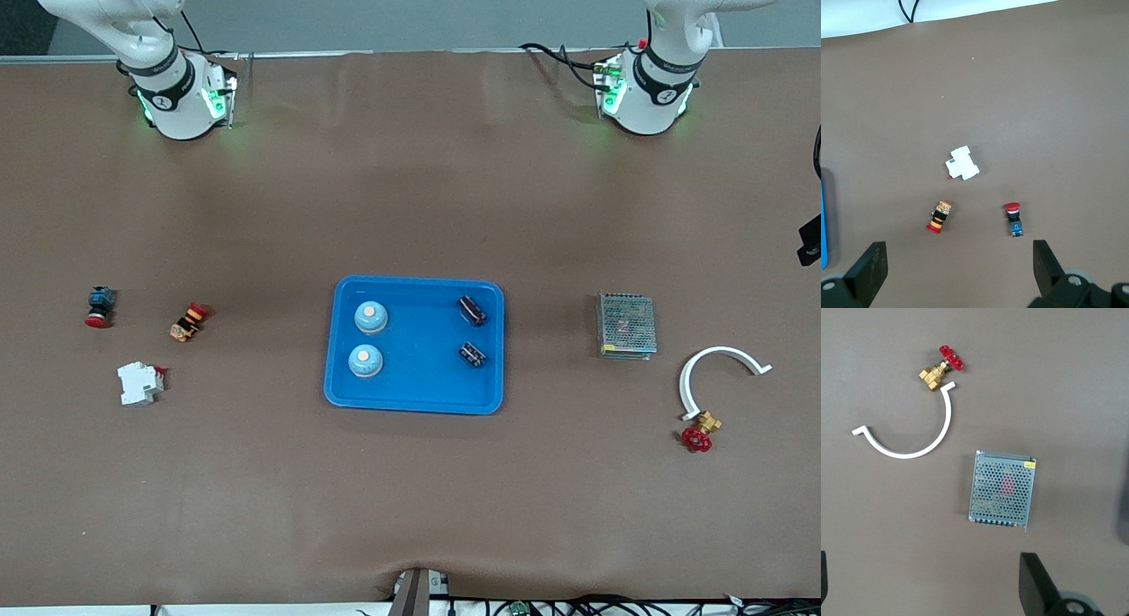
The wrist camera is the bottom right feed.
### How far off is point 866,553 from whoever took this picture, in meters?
The z-distance from the camera to point 866,553 is 0.612 m.

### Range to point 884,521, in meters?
From the viewpoint of this photo, point 884,521 is 0.604 m away.

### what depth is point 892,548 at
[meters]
Point 892,548 lies at roughly 0.613 m from the camera.

